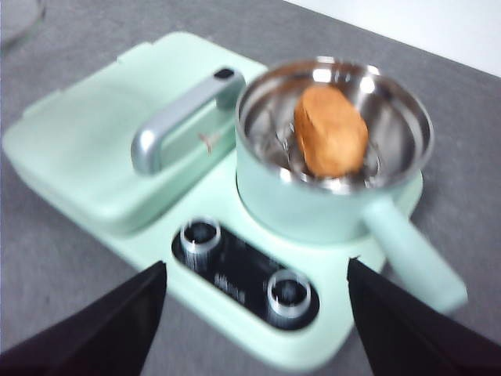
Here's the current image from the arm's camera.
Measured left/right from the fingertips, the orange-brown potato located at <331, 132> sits 5.9 centimeters right.
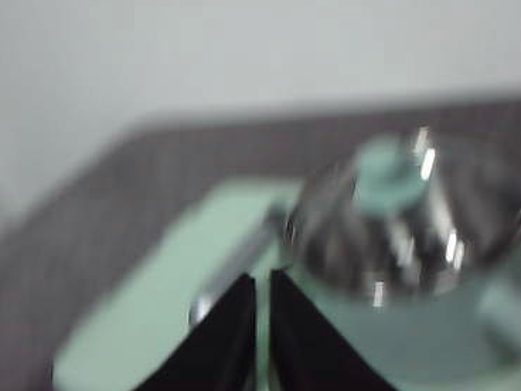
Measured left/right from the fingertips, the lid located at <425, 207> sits 10.7 centimeters right.
